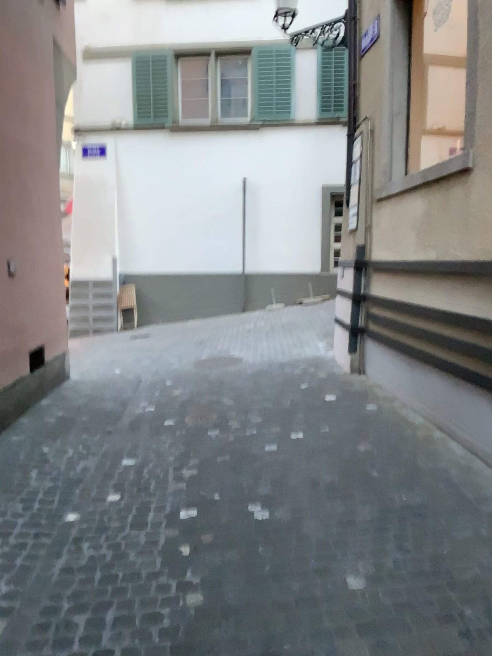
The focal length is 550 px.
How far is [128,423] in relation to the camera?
16.3 feet

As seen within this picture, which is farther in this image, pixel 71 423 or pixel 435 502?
pixel 71 423

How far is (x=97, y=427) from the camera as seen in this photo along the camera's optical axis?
4.82 m

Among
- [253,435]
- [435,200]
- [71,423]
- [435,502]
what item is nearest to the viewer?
[435,502]

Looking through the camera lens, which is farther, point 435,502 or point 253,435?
point 253,435

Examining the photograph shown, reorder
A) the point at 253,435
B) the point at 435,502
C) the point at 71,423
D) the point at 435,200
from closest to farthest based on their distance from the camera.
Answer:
the point at 435,502
the point at 435,200
the point at 253,435
the point at 71,423

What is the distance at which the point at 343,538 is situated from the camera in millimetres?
2811

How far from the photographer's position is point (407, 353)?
473cm

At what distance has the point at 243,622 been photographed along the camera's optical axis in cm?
221

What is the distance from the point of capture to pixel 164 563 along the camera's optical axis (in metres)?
2.67

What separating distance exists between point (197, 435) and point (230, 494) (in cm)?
121

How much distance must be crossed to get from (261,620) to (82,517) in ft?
4.59

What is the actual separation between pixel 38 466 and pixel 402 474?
2.54 metres

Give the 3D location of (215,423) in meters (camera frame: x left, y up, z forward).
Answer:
(0.27, -0.91, 4.89)

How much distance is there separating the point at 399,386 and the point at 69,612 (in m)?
3.44

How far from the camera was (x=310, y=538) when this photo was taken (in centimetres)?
283

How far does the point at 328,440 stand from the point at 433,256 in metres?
1.63

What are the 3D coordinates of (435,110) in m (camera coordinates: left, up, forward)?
(-1.40, 1.55, 4.04)

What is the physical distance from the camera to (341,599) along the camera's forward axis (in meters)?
2.32

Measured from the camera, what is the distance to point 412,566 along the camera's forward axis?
2535 millimetres

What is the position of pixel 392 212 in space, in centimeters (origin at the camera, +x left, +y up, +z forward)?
(-134, 98, 498)

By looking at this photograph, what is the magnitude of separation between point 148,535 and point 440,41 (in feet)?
12.5
